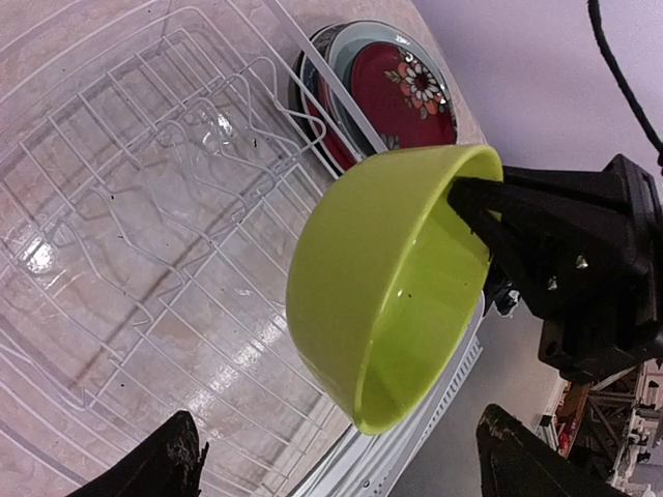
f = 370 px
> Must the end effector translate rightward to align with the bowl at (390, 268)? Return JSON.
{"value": true}
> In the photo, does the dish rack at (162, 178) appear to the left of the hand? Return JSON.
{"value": true}
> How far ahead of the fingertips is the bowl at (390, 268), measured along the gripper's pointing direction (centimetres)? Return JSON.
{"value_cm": 1.9}
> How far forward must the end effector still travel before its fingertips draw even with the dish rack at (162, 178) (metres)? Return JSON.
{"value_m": 0.212}
